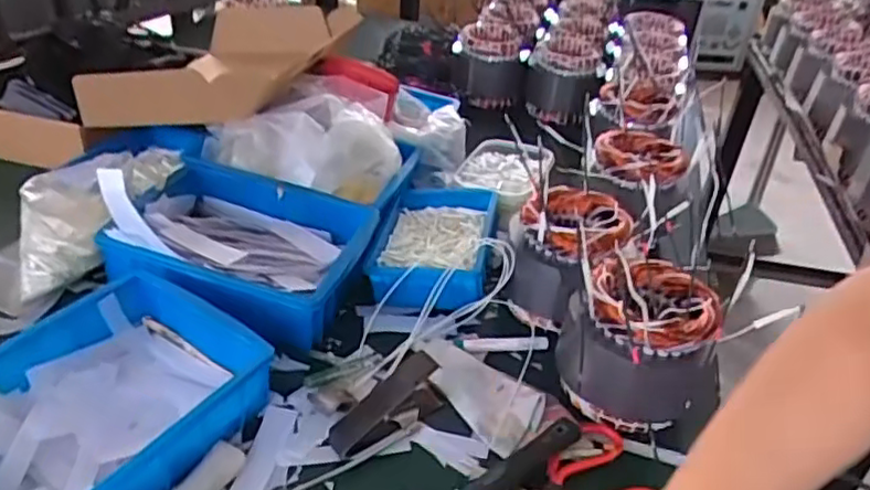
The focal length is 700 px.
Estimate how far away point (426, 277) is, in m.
0.87
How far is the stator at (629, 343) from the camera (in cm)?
73.6
